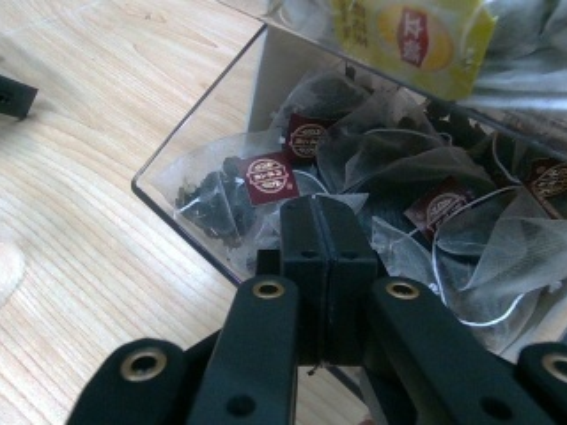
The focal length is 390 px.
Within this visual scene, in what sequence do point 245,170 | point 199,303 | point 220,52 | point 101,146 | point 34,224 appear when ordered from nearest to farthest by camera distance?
1. point 245,170
2. point 199,303
3. point 34,224
4. point 101,146
5. point 220,52

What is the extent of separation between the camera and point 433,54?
74mm

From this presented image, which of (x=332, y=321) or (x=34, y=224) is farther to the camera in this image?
(x=34, y=224)

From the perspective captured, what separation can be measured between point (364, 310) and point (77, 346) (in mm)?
150

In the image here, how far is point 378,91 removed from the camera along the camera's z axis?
145mm

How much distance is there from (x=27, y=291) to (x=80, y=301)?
2.8 centimetres

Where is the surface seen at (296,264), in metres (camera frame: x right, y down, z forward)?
(0.003, 0.011, 0.080)

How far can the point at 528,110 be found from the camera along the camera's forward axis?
0.227 ft

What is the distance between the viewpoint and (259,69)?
0.155 m

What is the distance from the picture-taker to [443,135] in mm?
135

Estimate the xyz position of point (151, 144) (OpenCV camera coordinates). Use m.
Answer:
(-0.091, -0.047, 0.263)

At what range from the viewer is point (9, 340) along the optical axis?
17.1 cm

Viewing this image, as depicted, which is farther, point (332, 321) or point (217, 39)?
point (217, 39)

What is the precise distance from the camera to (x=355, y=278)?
0.081 m

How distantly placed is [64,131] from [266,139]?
18.6cm

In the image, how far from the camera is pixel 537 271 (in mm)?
106

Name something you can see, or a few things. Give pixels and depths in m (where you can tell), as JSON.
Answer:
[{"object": "clear tea-bag box", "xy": [192, 216]}, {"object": "pyramid tea bags", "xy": [466, 239], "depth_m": 0.121}, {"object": "yellow-labelled sachet", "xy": [420, 34], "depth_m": 0.072}]
